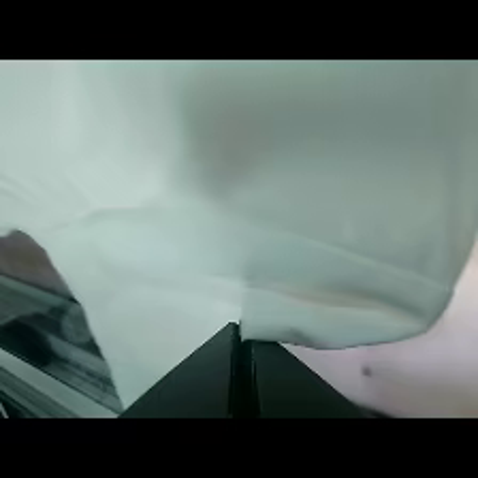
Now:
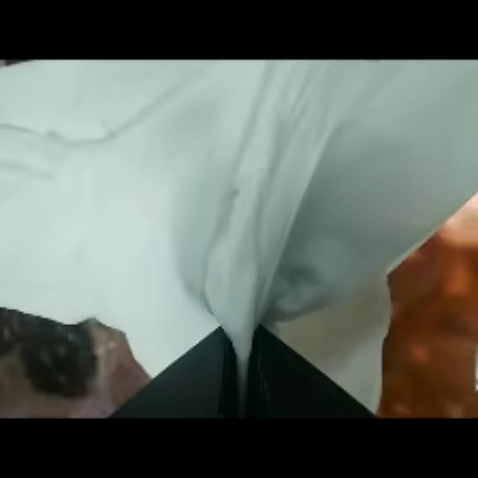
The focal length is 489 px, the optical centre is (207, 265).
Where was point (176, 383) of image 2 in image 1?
on the gripper
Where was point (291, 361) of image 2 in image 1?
on the gripper
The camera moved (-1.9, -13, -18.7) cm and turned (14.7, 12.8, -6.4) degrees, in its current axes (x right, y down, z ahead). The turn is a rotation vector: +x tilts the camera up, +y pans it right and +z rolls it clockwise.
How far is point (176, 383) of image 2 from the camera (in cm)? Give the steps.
Match in image 1: it moves with the camera, so can't triangulate
Depth by eye: about 11.6 cm
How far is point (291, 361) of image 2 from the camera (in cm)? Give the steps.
Match in image 1: it moves with the camera, so can't triangulate
Depth by eye: about 12.9 cm
